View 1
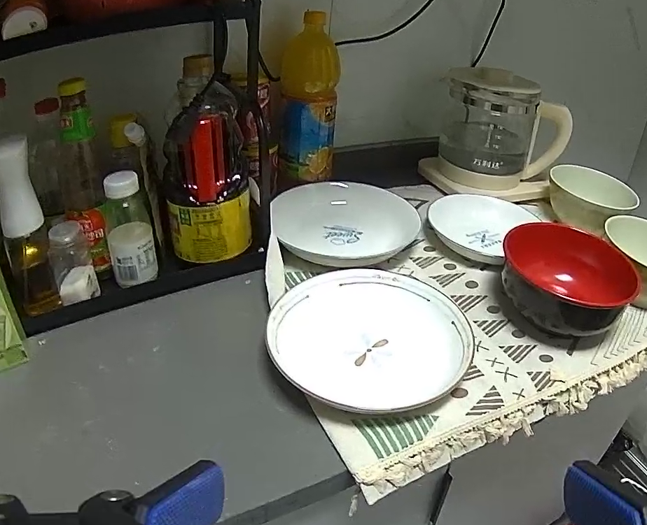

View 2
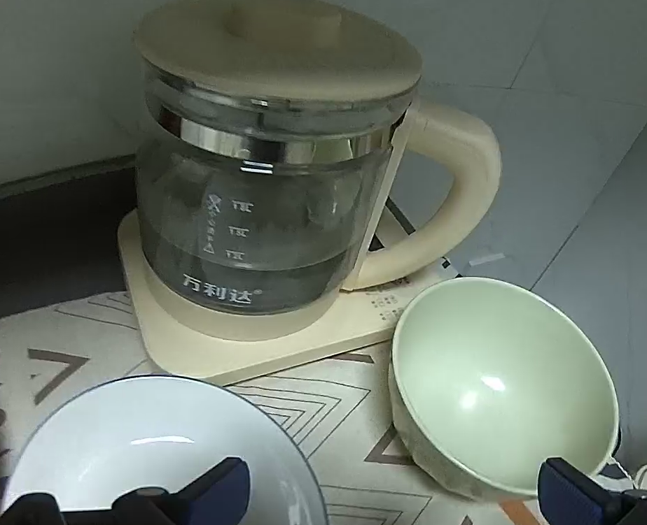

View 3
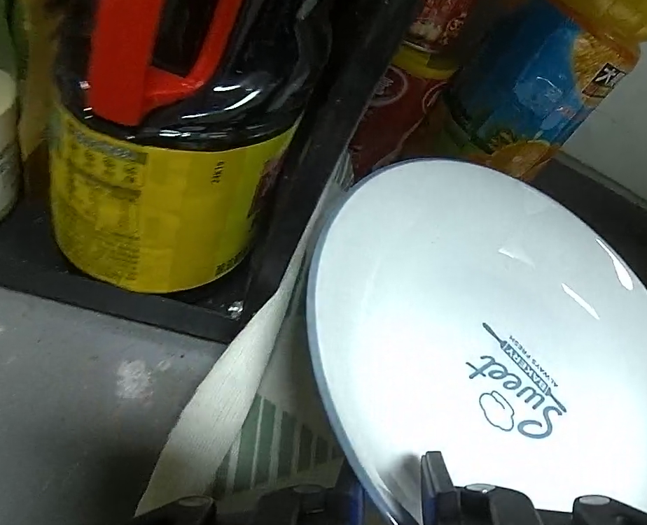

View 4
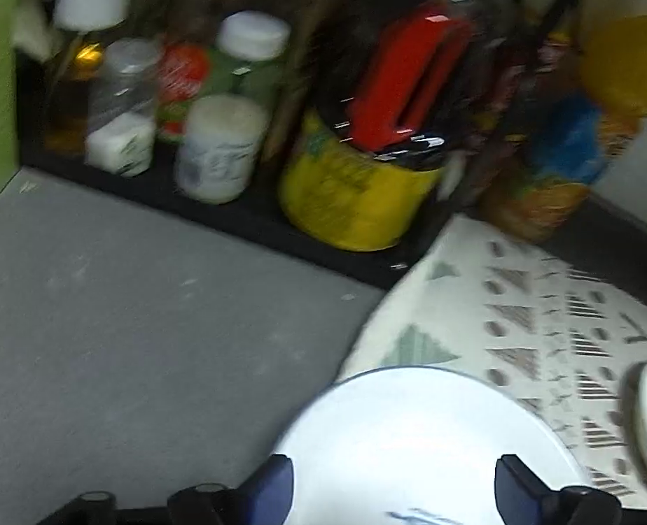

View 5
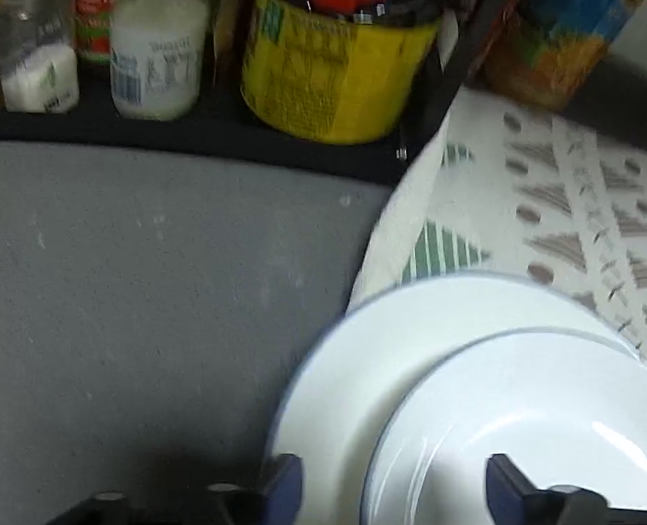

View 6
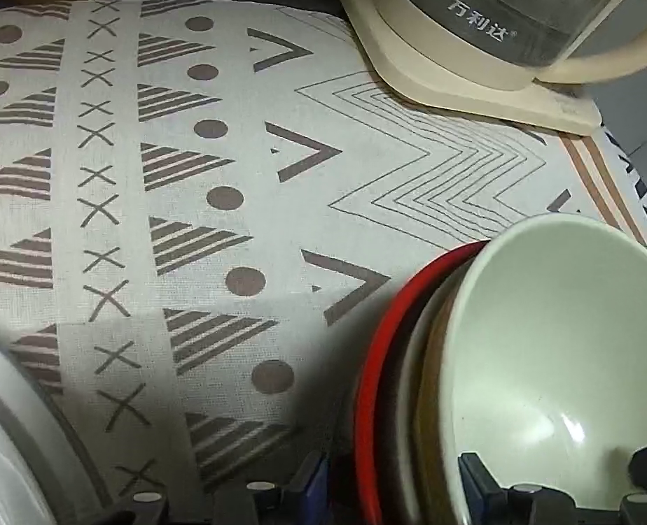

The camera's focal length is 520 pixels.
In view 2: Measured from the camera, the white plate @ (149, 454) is 27 cm away.
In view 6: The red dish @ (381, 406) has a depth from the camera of 13 cm.
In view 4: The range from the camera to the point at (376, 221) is 34 cm.
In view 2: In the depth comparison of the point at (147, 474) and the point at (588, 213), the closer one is the point at (147, 474).
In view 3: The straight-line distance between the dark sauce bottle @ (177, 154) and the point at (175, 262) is 5 cm.
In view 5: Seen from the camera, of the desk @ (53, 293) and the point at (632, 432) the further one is the desk @ (53, 293).
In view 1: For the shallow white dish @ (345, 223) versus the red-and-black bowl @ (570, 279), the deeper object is the shallow white dish.
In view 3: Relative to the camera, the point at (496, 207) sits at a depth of 23 cm.
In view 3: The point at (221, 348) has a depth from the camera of 23 cm.
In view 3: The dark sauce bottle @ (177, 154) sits 16 cm from the camera.
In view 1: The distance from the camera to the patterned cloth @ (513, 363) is 51 cm.
